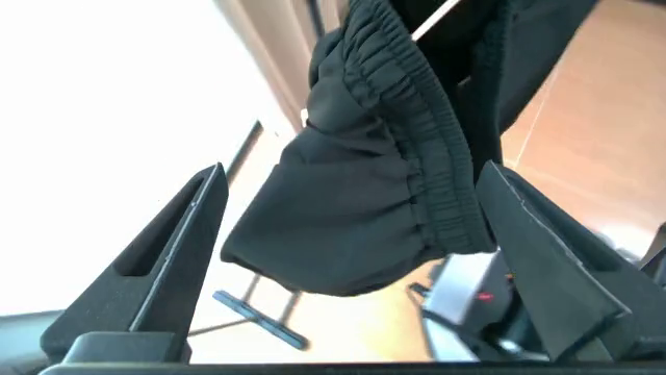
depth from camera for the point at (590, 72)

~1.23 metres

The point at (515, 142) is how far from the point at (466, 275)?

~0.58 metres

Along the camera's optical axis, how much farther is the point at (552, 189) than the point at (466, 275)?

~0.22 metres

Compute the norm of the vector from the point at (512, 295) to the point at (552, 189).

~0.47 metres

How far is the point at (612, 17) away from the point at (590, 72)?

~0.25 metres

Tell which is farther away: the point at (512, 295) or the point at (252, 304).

the point at (252, 304)

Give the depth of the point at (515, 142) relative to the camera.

~1.23 metres

